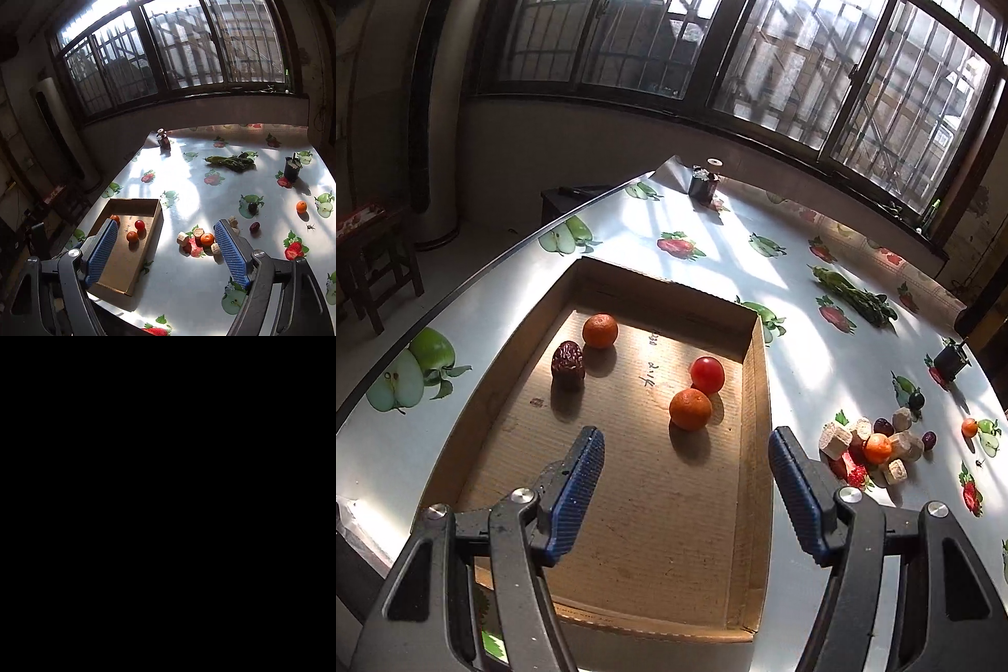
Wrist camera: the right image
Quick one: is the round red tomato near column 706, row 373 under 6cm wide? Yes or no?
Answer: yes
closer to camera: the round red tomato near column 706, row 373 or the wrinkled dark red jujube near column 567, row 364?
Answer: The wrinkled dark red jujube, it seems.
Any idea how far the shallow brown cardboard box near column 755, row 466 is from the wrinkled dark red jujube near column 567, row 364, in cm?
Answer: 15.9cm or so.
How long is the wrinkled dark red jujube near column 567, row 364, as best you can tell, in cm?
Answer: It's 4.0cm long.
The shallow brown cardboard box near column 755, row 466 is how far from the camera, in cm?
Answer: Roughly 22.3cm from the viewpoint.
